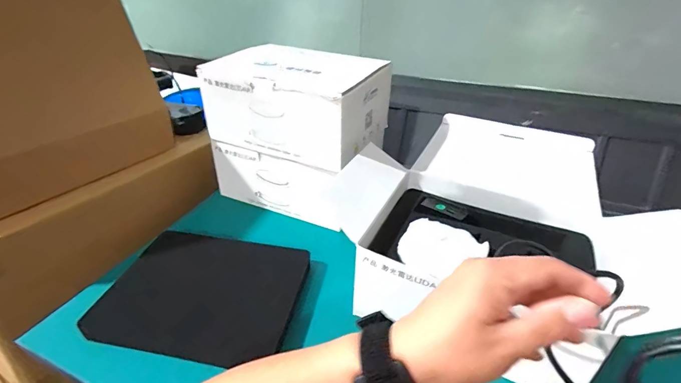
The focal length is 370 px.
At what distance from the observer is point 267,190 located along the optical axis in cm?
69.3

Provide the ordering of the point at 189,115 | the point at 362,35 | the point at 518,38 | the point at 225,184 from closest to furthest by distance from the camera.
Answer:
the point at 225,184
the point at 189,115
the point at 362,35
the point at 518,38

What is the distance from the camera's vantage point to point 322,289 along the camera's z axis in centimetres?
54.1

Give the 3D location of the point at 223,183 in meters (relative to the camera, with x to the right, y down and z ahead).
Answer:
(-0.234, -0.016, 0.732)

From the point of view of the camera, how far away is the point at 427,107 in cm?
100.4

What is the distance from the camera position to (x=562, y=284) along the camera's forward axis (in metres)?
0.215

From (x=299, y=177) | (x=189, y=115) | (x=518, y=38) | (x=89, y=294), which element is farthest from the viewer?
(x=518, y=38)

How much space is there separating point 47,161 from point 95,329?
0.391 m

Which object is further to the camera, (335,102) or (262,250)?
(262,250)

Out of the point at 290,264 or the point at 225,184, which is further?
the point at 225,184

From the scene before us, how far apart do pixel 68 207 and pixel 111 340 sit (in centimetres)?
23.4

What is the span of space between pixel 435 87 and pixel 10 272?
3.101 feet

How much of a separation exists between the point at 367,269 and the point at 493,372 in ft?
0.773

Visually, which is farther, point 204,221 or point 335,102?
point 204,221

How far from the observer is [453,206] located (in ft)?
1.821

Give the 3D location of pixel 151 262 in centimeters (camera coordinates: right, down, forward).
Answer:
(-27.7, 10.5, 54.1)

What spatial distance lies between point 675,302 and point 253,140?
592mm

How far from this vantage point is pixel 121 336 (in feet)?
1.546

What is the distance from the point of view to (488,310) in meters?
0.204

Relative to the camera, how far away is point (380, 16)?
1.371 m

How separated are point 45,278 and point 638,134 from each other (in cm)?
124.3

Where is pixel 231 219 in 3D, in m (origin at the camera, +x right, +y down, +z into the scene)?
(-0.205, 0.052, 0.691)

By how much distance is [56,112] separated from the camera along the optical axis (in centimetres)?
62.1
